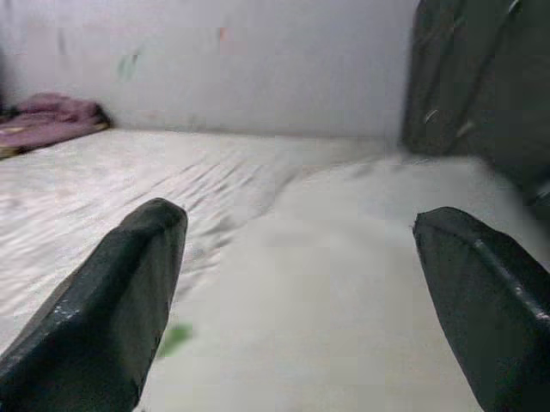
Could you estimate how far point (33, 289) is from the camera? That's 19.1 inches.
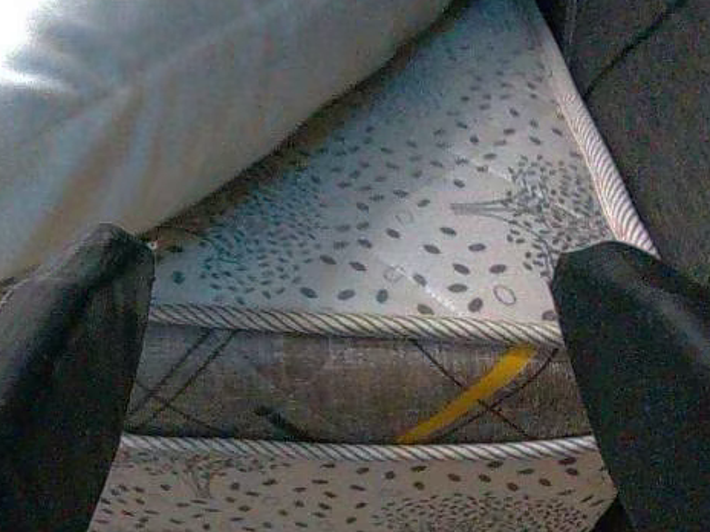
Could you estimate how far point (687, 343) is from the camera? That's 2.9 inches.
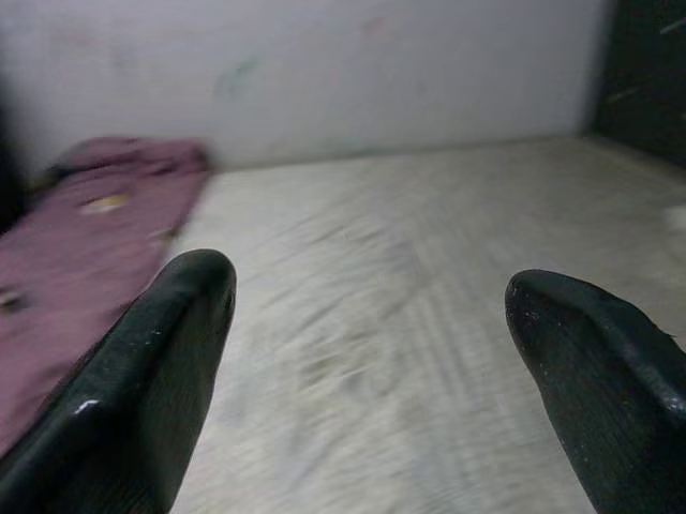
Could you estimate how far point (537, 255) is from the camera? That's 34.0 inches.
